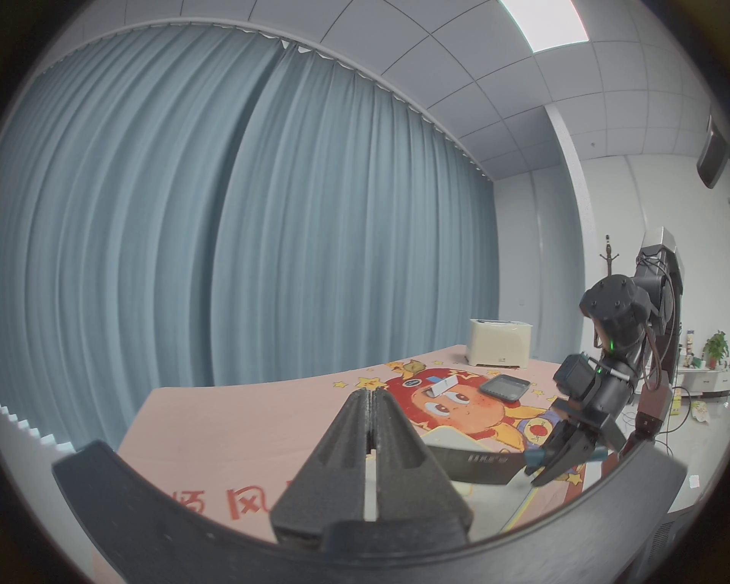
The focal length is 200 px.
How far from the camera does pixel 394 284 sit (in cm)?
136.3

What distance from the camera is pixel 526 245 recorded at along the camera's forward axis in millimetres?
2249

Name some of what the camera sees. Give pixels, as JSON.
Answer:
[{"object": "tiled ceiling", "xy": [457, 61]}]

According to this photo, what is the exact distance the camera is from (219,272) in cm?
71.9

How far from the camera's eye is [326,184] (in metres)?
1.045

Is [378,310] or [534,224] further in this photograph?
[534,224]

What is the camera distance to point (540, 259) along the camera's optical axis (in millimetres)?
2087

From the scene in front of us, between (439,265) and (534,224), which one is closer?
(439,265)

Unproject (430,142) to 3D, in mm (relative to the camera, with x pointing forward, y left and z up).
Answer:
(1648, -655, 1501)

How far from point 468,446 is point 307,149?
4.527ft

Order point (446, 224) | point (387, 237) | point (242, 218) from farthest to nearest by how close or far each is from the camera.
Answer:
point (446, 224) > point (387, 237) > point (242, 218)

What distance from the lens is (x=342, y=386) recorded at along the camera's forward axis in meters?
0.472

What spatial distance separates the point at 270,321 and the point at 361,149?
1226 mm

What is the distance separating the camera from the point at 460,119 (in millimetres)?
1585

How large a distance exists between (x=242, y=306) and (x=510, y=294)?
3.088m

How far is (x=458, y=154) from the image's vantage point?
6.541 ft

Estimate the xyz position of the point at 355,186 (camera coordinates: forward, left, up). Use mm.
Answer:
(1146, 62, 656)

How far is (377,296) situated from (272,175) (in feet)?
3.056
